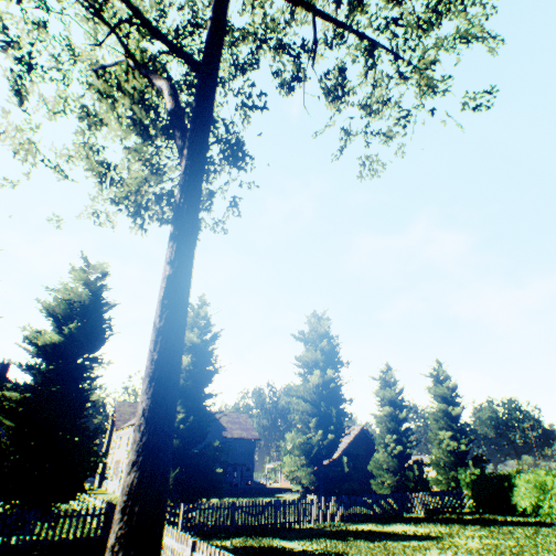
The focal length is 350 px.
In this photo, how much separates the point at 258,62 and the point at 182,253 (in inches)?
377

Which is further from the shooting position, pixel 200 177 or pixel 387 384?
pixel 387 384

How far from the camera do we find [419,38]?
977 cm

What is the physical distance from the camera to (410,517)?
2088 cm

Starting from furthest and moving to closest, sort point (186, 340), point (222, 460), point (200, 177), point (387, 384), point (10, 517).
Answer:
point (387, 384), point (186, 340), point (222, 460), point (10, 517), point (200, 177)

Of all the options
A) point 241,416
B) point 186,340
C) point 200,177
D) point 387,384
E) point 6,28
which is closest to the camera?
point 200,177

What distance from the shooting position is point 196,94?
806 centimetres

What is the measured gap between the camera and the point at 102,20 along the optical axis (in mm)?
11419

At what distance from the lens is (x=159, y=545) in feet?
16.2

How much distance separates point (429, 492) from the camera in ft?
77.9

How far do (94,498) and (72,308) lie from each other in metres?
10.3

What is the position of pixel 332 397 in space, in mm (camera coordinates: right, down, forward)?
(3805, 8406, 24041)

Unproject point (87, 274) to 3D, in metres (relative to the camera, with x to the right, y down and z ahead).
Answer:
(-9.79, -0.12, 18.60)

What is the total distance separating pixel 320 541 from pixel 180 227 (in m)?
14.4

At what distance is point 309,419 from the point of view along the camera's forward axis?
24.1m

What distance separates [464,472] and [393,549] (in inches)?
712

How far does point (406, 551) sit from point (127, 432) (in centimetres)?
3749

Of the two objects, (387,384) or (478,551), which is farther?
(387,384)

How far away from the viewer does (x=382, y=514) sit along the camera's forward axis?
20.9 metres

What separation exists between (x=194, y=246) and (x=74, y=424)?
13088 millimetres

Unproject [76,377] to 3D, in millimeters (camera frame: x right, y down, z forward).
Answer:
(-9014, 4539, 15974)

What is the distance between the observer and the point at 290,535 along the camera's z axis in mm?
15643

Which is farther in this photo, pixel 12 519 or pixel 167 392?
pixel 12 519
